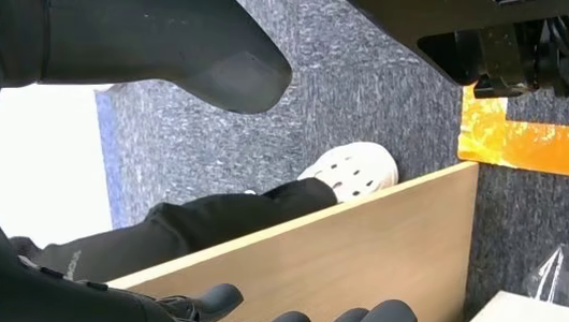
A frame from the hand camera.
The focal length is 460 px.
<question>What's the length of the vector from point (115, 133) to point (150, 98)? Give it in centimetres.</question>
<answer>21.9 cm</answer>
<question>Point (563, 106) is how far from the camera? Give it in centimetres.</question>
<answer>52.5 cm</answer>
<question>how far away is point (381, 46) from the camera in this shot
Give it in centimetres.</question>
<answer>67.6 cm</answer>
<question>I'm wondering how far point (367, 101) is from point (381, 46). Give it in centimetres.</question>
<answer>8.0 cm</answer>
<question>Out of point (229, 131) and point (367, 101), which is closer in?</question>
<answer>point (367, 101)</answer>
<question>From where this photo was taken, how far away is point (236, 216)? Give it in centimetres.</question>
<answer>50.7 cm</answer>
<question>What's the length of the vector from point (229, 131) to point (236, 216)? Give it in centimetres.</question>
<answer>44.5 cm</answer>
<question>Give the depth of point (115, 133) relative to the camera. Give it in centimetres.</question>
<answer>127.2 cm</answer>
